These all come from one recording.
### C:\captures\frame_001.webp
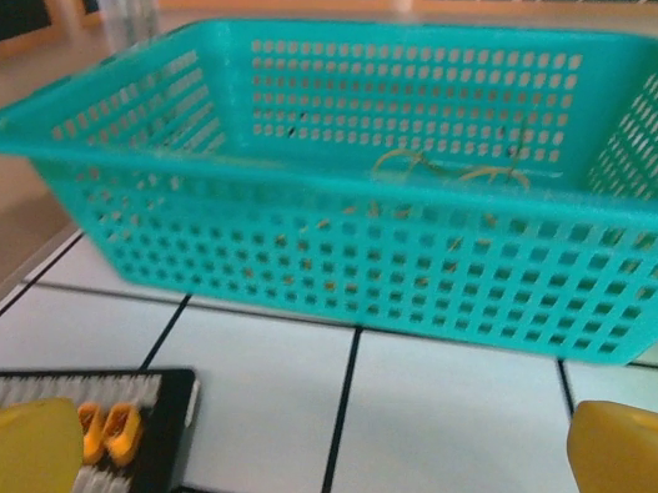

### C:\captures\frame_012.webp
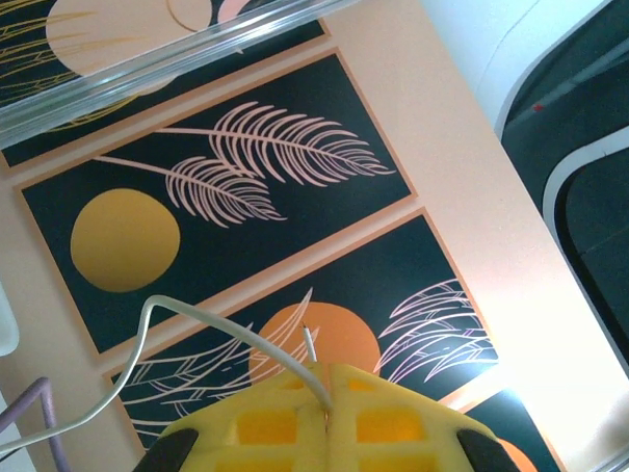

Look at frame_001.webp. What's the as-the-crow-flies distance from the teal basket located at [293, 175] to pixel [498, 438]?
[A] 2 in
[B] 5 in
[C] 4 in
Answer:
B
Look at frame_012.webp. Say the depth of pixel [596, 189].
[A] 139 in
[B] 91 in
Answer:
B
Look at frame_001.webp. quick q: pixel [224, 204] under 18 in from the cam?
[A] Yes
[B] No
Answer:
A
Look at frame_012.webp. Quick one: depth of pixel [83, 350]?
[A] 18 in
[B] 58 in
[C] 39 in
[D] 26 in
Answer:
D
